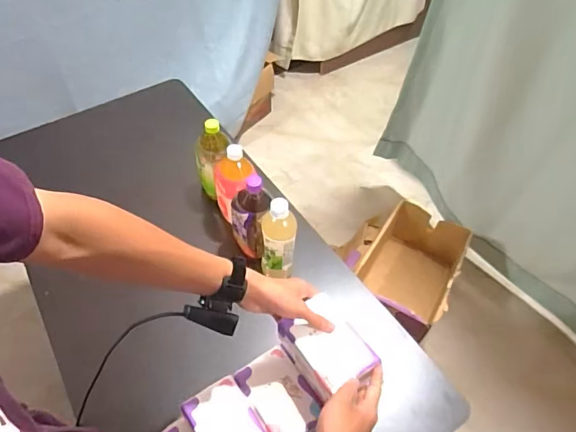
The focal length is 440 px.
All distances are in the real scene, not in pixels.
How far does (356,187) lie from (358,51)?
3.052 ft

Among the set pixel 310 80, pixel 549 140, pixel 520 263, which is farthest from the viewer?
pixel 310 80

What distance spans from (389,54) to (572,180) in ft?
4.57

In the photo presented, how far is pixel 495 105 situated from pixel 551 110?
15.9 cm

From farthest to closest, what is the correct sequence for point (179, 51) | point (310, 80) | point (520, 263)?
point (310, 80)
point (179, 51)
point (520, 263)

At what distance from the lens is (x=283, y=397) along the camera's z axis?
0.64m

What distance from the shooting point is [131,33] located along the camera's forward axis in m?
1.67

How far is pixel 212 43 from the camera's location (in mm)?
1855

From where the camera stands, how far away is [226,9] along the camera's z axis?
182.6 centimetres

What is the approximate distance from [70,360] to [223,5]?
1530 mm

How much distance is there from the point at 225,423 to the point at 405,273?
110.3cm

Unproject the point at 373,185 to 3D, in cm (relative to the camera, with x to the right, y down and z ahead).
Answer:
(37.9, -13.9, 200.5)

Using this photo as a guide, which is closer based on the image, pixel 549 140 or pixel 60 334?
pixel 60 334

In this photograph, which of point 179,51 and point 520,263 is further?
point 179,51

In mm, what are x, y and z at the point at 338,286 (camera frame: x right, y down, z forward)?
(107, 153, 958)

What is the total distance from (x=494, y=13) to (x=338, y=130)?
976mm

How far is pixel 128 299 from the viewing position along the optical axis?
89.1cm

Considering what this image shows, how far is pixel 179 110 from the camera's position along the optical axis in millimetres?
1250

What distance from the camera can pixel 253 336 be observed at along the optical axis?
2.977ft

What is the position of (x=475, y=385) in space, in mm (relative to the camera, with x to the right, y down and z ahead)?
(662, 602, 1610)

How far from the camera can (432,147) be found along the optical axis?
1718 mm

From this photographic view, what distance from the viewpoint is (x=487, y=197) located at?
1.65m

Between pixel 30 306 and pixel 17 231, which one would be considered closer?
pixel 17 231
